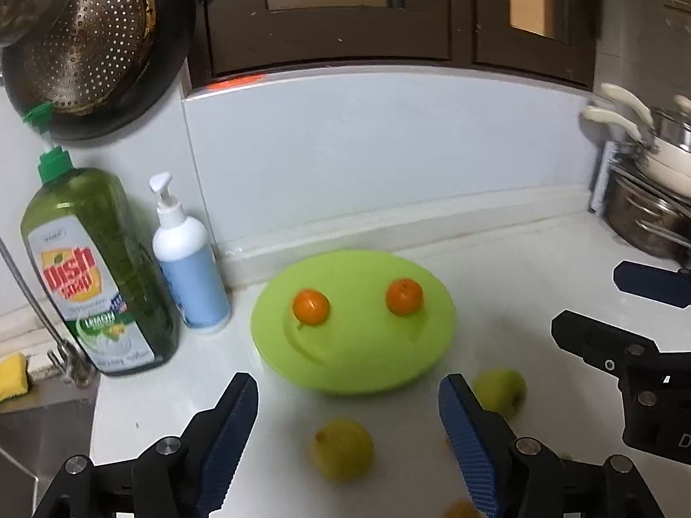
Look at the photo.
> If you ran np.flipud on the photo, which side would the green apple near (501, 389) appear on, right or left?
right
> To help someone find the green apple, should I tell them to look right of the green dish soap bottle near (96, 271) in the image?
yes
> Does the green dish soap bottle near (96, 271) lie within pixel columns 0 to width / 2?
yes
